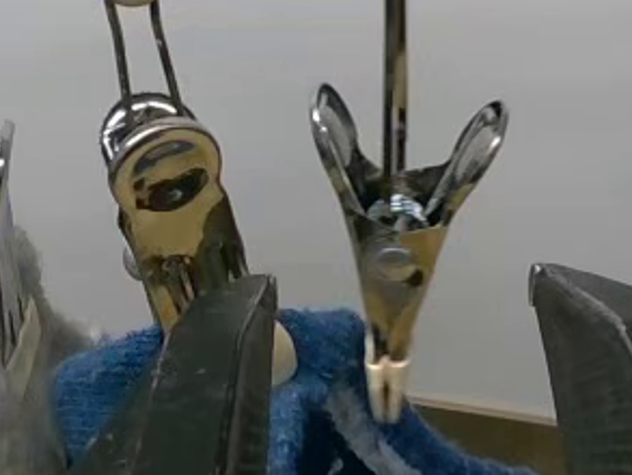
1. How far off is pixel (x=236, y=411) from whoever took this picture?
7.5 centimeters.
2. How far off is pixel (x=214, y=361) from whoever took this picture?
7.9 centimeters.
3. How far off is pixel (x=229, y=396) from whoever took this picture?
7.5 centimeters.
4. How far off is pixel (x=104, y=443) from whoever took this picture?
7.1 centimeters.
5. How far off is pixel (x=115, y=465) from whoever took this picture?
6.9 centimeters.
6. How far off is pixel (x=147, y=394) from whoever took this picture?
7.5 centimeters.
